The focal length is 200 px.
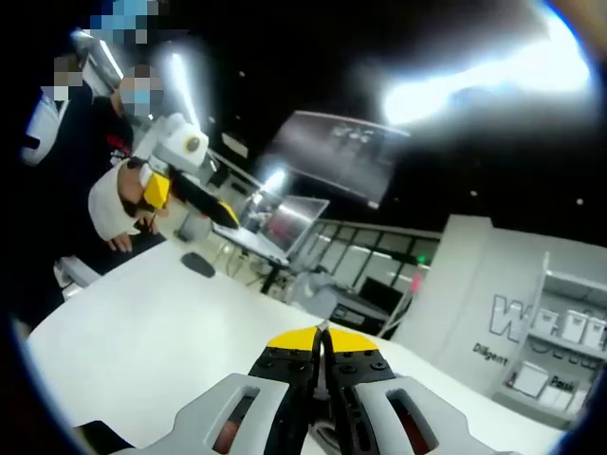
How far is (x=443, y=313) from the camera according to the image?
6.691 feet

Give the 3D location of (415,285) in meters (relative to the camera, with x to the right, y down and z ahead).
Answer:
(1.349, 0.681, 2.455)

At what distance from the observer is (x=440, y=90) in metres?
1.013

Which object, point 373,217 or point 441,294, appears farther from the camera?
point 373,217

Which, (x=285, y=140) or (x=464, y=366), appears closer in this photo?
(x=285, y=140)

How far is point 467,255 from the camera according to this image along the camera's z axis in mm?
2158

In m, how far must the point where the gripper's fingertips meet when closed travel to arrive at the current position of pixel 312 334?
0.031

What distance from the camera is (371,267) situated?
440.3cm

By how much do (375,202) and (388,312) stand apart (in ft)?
8.937

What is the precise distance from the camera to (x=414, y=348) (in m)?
2.061

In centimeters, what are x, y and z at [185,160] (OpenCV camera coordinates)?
(-19.2, -11.0, 23.2)

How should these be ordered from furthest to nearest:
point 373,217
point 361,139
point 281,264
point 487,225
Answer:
point 373,217 > point 487,225 > point 361,139 > point 281,264

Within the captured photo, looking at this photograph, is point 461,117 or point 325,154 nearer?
point 325,154

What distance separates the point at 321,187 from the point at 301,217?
0.451ft

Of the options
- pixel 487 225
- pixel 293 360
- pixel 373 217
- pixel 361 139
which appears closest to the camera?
pixel 293 360

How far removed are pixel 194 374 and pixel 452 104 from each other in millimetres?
2202

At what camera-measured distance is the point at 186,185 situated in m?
0.242

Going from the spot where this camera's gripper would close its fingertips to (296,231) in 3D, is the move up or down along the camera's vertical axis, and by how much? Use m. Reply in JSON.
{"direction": "up", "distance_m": 0.070}

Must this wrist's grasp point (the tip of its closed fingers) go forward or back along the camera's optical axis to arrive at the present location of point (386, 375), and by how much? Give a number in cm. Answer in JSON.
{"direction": "back", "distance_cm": 7.0}

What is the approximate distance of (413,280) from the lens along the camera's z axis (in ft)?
8.270

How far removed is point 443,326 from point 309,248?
4568 millimetres

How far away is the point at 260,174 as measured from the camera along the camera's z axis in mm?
5605

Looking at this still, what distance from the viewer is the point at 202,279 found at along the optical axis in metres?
0.427

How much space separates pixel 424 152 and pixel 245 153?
4579 millimetres

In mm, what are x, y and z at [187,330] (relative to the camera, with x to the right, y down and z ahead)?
(-187, 136, 221)

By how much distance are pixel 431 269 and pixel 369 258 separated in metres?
2.128

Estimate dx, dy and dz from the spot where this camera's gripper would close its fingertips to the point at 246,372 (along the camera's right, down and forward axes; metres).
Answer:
(-0.109, 0.133, 0.090)
